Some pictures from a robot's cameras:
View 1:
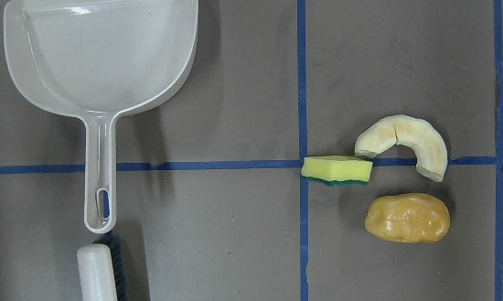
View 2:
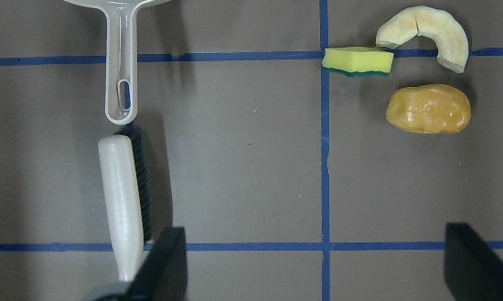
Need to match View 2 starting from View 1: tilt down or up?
down
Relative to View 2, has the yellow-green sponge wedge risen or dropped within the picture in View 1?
dropped
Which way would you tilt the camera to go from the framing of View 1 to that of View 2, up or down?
down
